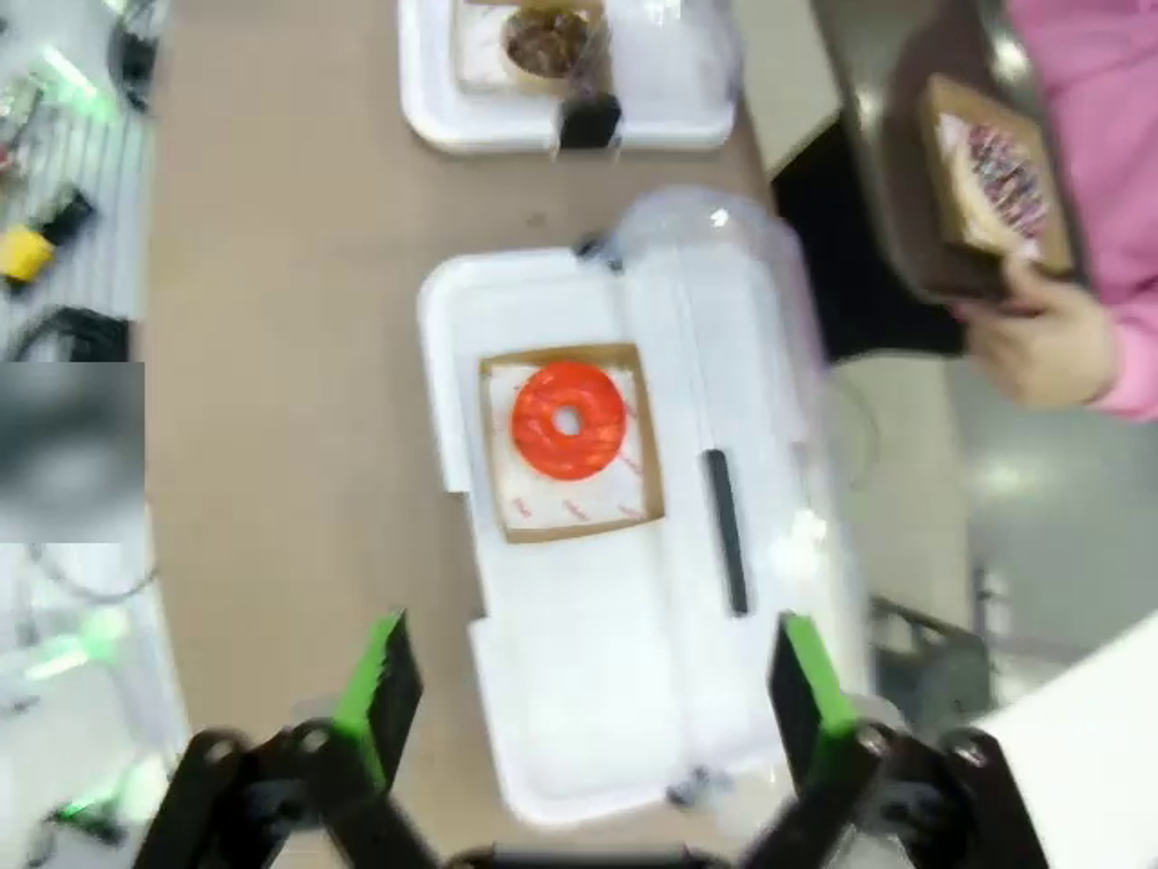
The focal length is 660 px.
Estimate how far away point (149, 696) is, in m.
0.555
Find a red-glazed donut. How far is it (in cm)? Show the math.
Location: (581, 388)
Endpoints: (569, 362), (569, 480)
Span in the image = 480 - 362 = 118 px
Real span ≈ 8.9 cm
Depth = focal length × real span / span in the image = 660 × 8.9 / 118 = 49.8 cm
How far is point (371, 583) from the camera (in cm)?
48.5
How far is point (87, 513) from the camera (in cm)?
55.3
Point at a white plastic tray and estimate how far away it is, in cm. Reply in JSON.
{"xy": [460, 122], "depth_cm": 51.1}
